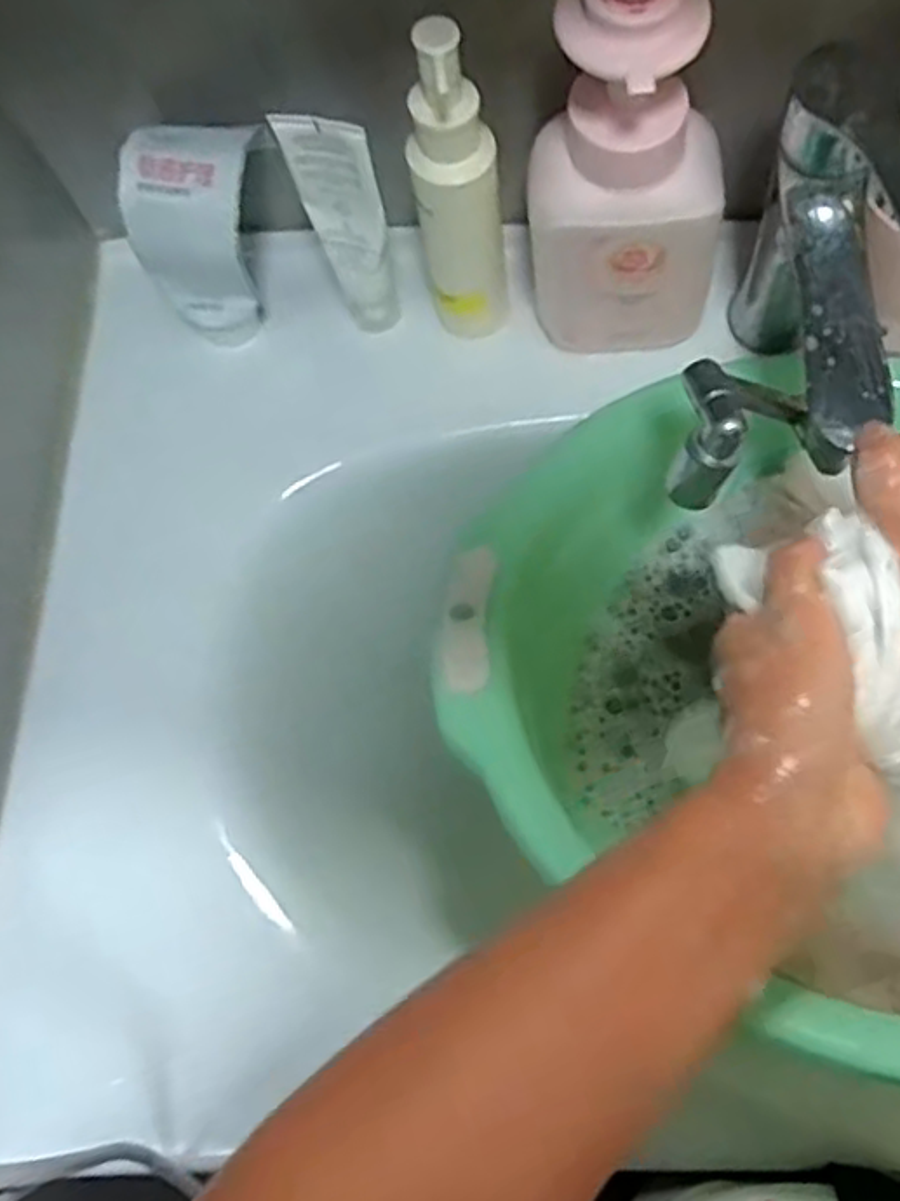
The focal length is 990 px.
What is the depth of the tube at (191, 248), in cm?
53.0
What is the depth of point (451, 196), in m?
0.47
